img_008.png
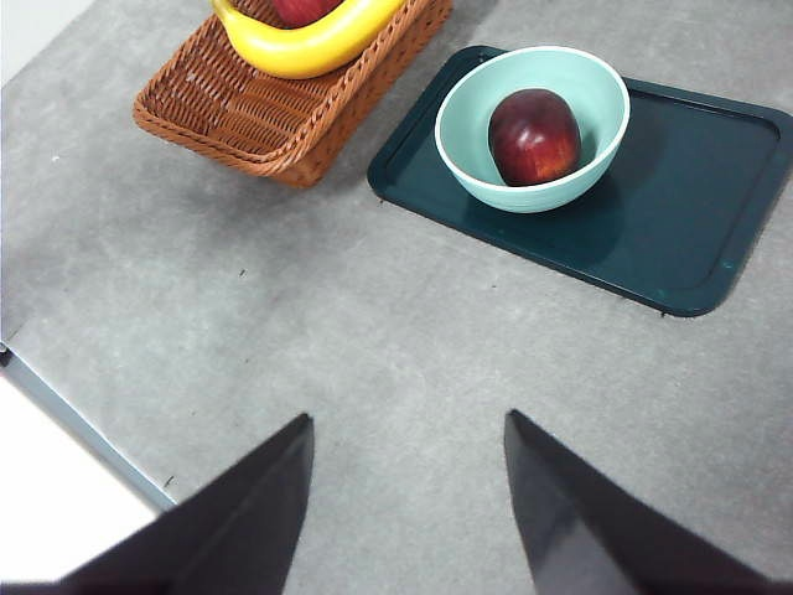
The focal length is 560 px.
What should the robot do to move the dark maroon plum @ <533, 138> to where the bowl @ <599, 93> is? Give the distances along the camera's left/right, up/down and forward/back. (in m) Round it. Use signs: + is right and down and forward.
(0.05, -0.03, 0.02)
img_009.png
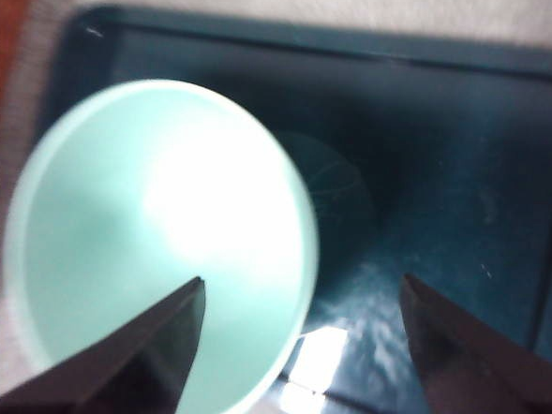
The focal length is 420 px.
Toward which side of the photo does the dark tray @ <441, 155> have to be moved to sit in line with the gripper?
left
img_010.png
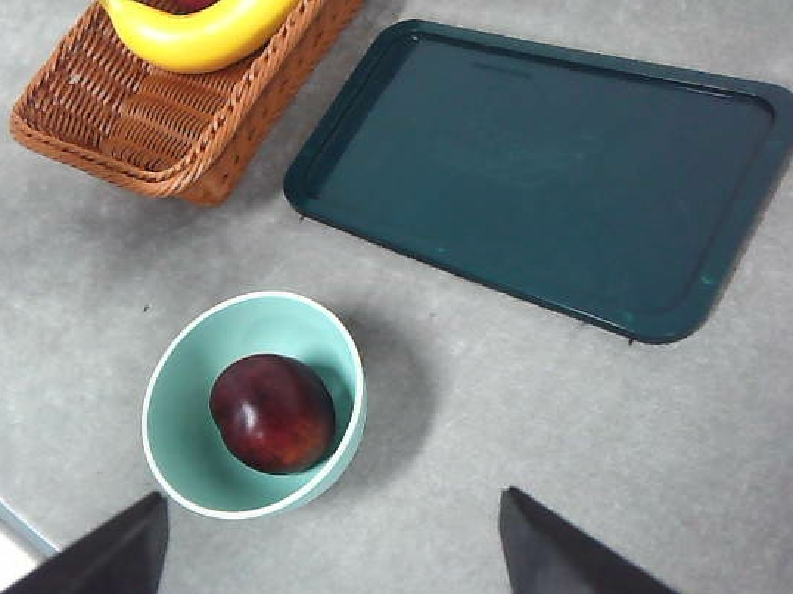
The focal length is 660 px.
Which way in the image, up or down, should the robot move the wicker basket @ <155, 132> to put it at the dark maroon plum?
down
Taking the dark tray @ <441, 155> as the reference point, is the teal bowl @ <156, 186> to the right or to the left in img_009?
left
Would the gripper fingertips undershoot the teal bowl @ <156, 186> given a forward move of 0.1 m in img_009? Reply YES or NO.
NO
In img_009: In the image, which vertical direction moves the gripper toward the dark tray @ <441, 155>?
up
